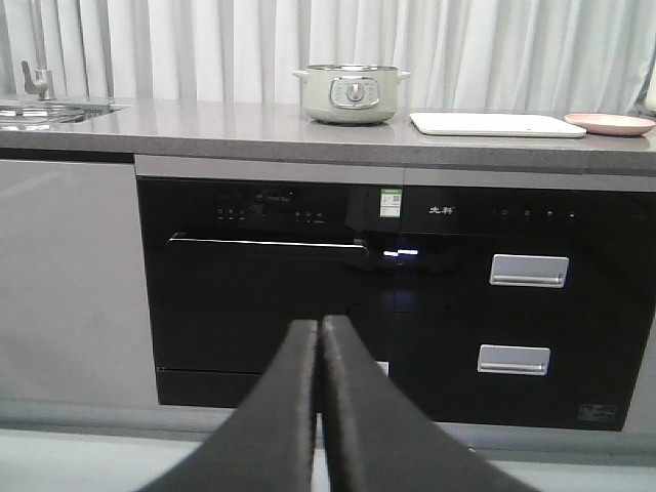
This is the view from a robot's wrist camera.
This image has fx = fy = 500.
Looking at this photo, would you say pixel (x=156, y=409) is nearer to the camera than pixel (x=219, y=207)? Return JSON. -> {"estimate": false}
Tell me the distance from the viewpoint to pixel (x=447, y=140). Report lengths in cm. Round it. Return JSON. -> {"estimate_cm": 108}
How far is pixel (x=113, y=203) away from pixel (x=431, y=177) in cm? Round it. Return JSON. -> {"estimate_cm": 67}
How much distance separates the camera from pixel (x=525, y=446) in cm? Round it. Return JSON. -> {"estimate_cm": 130}
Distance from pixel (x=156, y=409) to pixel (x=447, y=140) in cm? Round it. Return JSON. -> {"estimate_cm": 97}
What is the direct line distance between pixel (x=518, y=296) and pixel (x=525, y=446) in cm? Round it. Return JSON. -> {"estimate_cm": 44}
